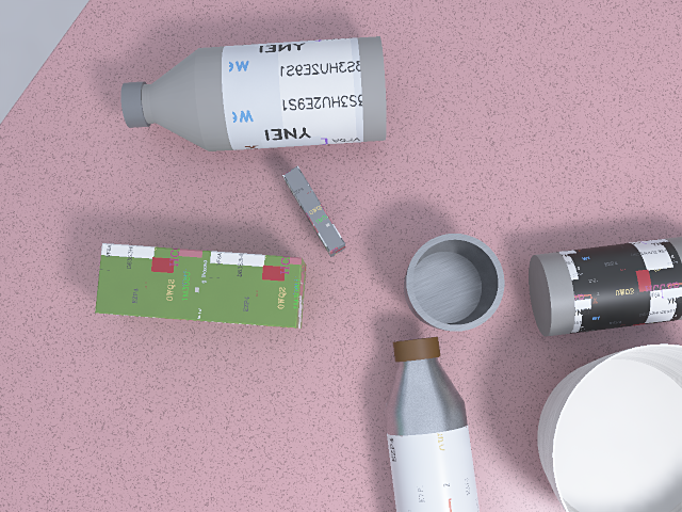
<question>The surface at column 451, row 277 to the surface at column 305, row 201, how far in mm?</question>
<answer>115</answer>
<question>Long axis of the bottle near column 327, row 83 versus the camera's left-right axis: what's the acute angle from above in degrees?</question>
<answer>4</answer>
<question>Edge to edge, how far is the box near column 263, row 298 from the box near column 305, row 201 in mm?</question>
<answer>17</answer>
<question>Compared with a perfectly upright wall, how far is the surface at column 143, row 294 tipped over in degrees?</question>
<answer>90</answer>
